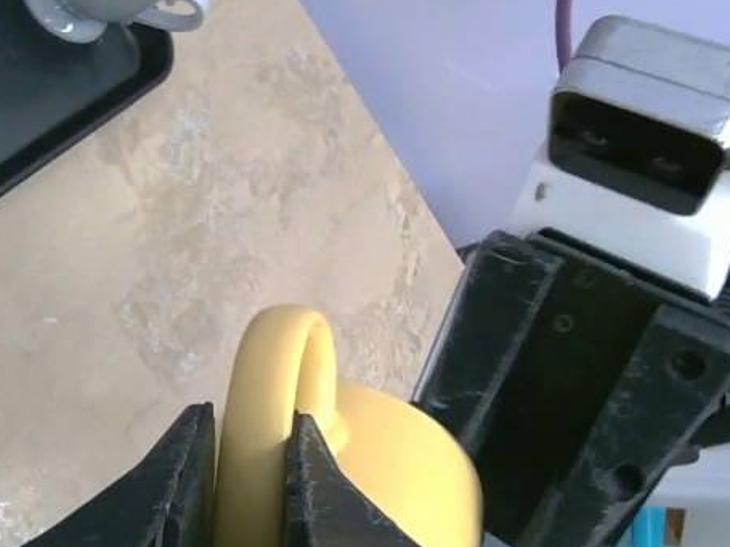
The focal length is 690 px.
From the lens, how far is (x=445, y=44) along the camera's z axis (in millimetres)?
689

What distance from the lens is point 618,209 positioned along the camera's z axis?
0.636 feet

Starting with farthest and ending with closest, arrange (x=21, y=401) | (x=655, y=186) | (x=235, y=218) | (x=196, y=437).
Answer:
1. (x=235, y=218)
2. (x=21, y=401)
3. (x=655, y=186)
4. (x=196, y=437)

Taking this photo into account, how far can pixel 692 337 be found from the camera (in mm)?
176

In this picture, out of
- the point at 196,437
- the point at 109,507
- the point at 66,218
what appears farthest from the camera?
the point at 66,218

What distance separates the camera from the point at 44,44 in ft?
1.464

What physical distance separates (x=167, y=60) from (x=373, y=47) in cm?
26.9

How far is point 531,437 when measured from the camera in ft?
0.680

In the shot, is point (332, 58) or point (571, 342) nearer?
point (571, 342)

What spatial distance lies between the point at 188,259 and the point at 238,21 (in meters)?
0.233

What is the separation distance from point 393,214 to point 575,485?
572mm

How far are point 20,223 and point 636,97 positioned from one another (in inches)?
14.51

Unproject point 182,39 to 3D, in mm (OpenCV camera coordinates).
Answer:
(-148, -188, 549)

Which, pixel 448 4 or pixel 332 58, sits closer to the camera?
pixel 448 4

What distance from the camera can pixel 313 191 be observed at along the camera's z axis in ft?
2.111

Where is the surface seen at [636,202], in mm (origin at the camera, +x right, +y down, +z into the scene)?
(70, -18, 191)

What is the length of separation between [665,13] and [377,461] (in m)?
0.573

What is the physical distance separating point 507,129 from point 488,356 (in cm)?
57.4

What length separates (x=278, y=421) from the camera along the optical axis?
0.124m

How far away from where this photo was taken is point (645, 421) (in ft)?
0.587

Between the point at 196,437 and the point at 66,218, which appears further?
the point at 66,218

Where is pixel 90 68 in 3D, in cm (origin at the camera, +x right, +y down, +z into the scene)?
(-19.4, -14.5, 47.2)

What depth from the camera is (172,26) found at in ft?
1.518
